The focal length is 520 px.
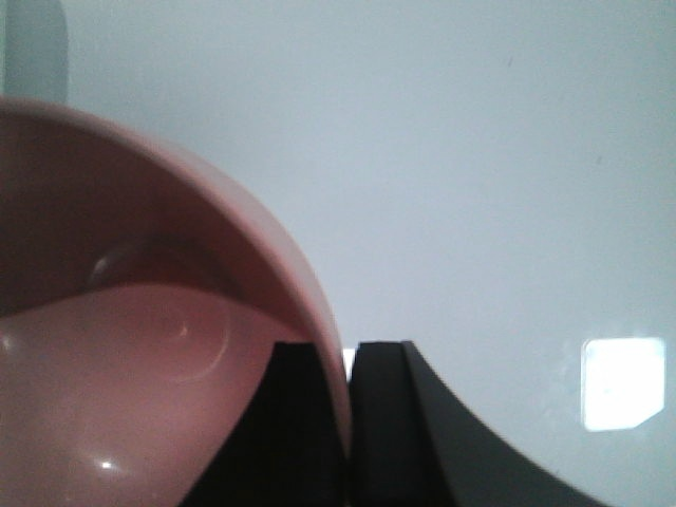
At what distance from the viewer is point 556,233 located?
39.4 centimetres

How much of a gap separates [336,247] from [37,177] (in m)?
0.23

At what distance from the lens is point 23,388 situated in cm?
16.2

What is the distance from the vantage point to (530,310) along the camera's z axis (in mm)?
388

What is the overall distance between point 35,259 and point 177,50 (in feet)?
0.70

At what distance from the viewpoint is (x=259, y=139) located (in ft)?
1.12

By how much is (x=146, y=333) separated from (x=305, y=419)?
0.325 feet

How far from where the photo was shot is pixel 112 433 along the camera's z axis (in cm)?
16.2

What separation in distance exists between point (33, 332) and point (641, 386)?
42.2 centimetres

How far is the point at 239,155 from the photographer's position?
337 mm

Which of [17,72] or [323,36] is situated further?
[323,36]

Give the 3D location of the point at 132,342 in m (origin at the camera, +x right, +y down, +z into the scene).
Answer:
(-0.065, 0.032, 0.167)

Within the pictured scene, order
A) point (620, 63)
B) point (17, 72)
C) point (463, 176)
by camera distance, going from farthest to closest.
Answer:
point (620, 63) > point (463, 176) > point (17, 72)

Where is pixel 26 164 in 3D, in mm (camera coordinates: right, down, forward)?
(-82, -21, 140)

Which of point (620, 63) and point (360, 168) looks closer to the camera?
point (360, 168)

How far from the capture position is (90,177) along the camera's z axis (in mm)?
150

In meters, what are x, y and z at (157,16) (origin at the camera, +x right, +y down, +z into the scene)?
(-0.110, -0.140, 0.327)

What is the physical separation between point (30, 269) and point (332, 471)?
128 mm

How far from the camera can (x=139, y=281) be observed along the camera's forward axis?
16.9 centimetres

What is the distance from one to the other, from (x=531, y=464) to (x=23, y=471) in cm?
14.2

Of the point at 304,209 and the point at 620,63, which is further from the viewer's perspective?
the point at 620,63

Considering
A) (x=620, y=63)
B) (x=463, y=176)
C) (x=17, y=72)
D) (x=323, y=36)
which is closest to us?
(x=17, y=72)

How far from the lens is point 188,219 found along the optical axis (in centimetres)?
16.4
